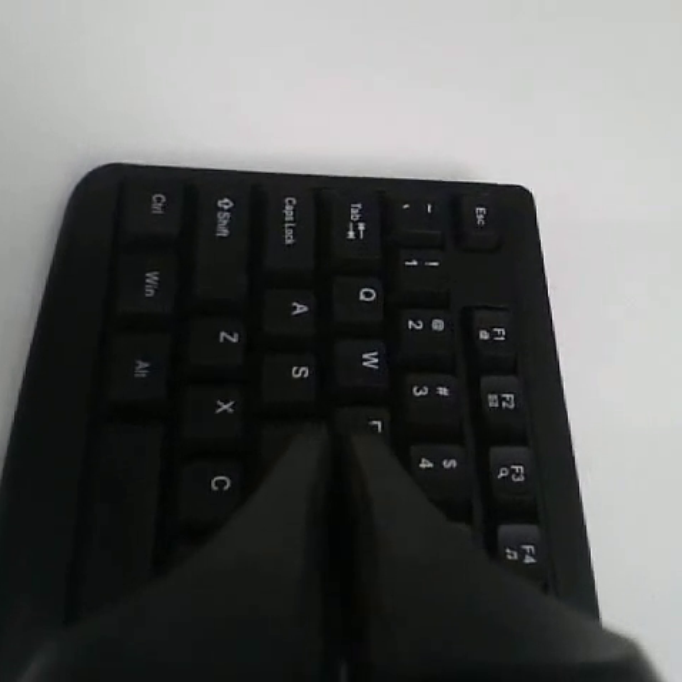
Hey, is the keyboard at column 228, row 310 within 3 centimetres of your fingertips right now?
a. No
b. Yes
a
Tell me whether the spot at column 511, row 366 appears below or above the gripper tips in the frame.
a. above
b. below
a
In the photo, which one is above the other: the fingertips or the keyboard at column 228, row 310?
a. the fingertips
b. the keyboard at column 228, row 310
b
